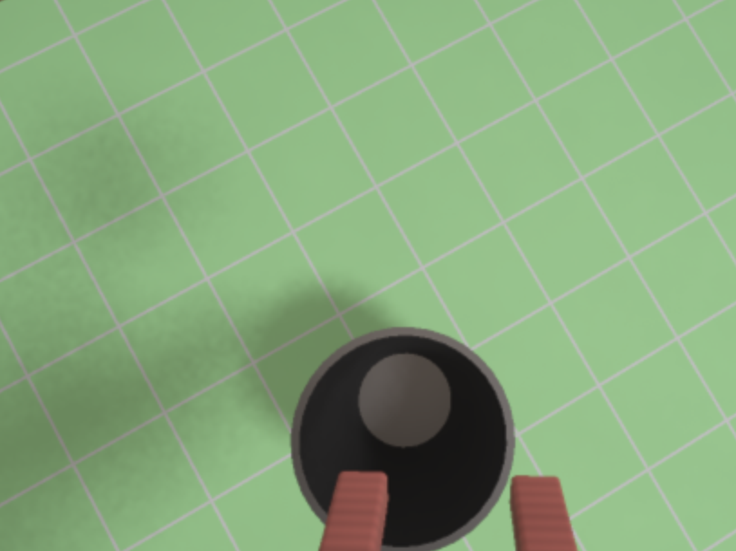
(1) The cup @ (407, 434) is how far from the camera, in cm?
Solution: ~28.7 centimeters.
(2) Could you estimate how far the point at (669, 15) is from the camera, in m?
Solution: ~0.301 meters.
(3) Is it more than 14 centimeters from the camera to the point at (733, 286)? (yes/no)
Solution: Yes.
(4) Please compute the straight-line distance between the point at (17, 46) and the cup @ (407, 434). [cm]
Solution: ~30.8 centimeters.
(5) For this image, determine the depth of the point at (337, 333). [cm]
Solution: ~29.9 centimeters.
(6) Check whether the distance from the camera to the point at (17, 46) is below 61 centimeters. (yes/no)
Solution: Yes.
